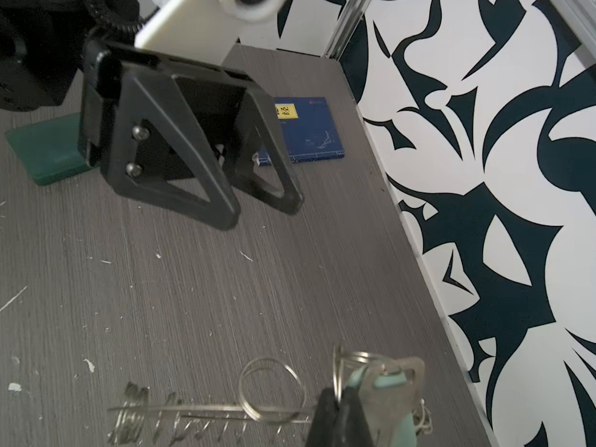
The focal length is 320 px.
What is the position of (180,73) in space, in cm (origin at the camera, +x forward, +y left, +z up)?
(18.3, 6.2, 7.6)

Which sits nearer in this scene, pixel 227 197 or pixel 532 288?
pixel 227 197

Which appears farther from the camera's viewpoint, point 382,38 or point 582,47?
point 382,38

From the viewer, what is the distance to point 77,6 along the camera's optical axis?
20.2cm

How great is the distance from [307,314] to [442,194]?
336 millimetres

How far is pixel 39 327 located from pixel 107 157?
302mm

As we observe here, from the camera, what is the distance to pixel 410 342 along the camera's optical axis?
1.771ft

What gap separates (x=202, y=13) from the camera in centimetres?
17.4

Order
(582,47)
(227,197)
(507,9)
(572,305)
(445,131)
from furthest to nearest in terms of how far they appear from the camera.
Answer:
1. (445,131)
2. (507,9)
3. (572,305)
4. (582,47)
5. (227,197)

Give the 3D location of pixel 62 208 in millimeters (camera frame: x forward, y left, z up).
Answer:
(452, 293, 18)

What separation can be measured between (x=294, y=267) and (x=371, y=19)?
22.20 inches

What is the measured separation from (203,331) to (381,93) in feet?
1.909

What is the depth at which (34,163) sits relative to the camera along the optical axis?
446 millimetres

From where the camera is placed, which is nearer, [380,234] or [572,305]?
[572,305]

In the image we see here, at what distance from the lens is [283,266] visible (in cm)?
51.9

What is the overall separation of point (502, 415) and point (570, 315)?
0.221m

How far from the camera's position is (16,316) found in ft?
1.285

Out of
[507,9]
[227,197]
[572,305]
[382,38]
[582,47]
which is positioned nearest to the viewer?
[227,197]

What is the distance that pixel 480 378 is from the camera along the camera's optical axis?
0.559 metres

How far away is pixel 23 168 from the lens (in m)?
0.457

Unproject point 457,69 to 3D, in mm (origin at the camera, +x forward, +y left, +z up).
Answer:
(537, -285, 256)

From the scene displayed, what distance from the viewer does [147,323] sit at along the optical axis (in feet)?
1.401

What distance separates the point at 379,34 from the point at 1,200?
27.51 inches
